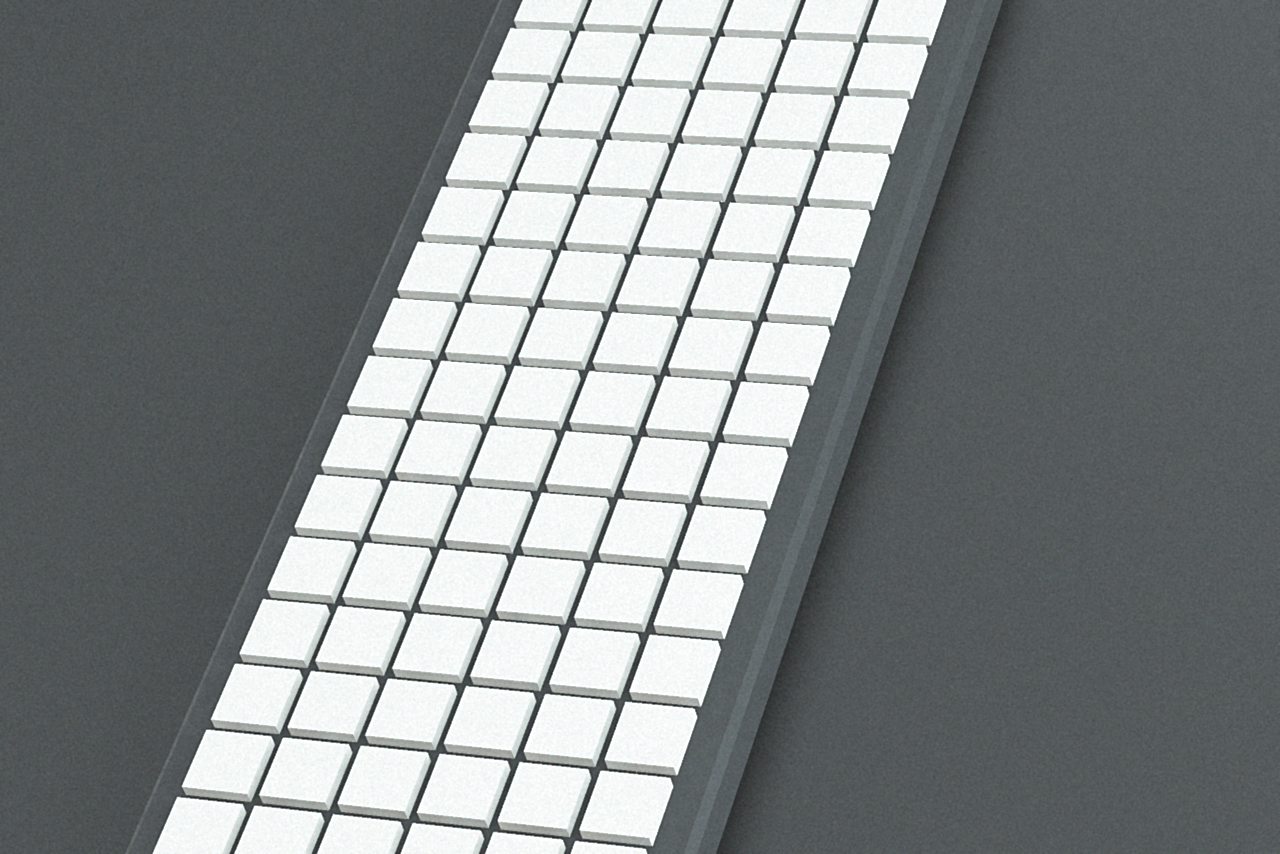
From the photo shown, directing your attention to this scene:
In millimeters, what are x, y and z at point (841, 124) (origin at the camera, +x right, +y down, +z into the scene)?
(49, -74, 1058)

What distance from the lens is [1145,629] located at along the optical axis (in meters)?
0.953

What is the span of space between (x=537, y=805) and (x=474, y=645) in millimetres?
52

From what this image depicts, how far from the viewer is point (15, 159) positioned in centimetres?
114.4

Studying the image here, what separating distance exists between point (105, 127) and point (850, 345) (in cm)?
24.0

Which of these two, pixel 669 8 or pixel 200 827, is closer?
pixel 200 827

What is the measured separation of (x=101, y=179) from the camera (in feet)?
3.712

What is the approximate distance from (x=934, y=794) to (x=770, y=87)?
0.219m

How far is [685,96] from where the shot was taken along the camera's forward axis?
1.078 m

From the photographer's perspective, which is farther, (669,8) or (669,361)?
(669,8)

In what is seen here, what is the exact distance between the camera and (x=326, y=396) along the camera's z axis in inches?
40.98

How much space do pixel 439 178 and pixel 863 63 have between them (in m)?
0.110

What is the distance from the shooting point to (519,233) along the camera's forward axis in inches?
41.63

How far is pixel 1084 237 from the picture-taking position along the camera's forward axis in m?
1.038

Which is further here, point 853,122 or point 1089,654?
point 853,122

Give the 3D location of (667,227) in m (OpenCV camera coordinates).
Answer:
(0.007, -0.048, 1.047)

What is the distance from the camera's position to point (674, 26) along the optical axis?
3.596 feet

